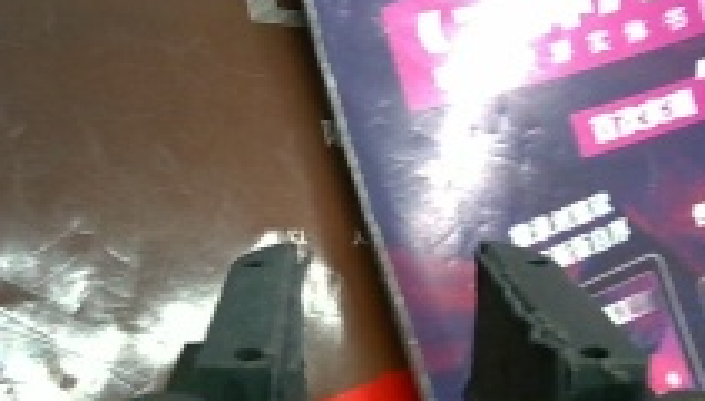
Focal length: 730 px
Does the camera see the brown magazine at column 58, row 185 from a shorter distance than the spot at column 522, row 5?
Yes
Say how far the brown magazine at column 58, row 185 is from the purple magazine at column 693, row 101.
4.9 inches
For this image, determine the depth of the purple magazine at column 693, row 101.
6.0 inches
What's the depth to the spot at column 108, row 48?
5.2 inches
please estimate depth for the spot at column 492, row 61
6.2 inches
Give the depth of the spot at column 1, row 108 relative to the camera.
4.6 inches
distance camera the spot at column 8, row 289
4.1 inches
